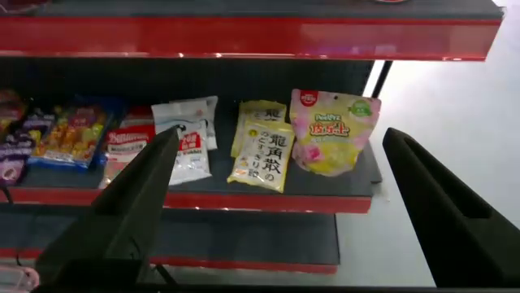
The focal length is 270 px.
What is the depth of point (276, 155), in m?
0.66
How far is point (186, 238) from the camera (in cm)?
97.3
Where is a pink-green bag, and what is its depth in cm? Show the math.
Position in the image: (332, 133)
Opposite edges: (293, 130), (368, 138)
Size in pixels = sqrt((368 - 293)**2 + (138 - 130)**2) = 75 px
Real size ~ 15.7 cm
Depth = focal length * real size / size in pixels = 270 * 15.7 / 75 = 56.5 cm
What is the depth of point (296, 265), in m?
0.94
